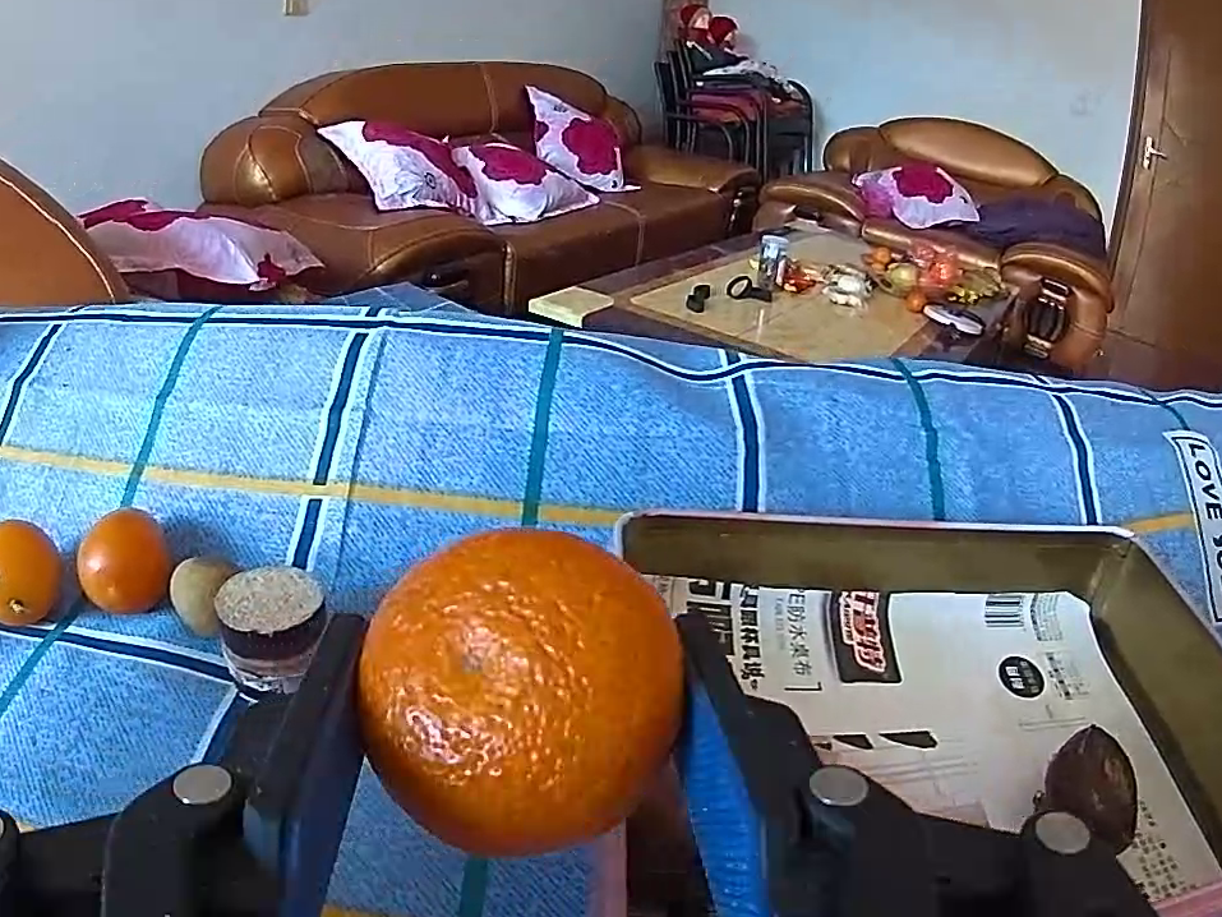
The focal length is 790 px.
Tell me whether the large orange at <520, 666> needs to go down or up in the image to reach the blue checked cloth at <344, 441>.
up
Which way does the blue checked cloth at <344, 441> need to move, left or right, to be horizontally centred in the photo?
right
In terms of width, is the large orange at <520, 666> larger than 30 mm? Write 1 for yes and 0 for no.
1
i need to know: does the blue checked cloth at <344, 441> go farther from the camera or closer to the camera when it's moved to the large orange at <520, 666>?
closer
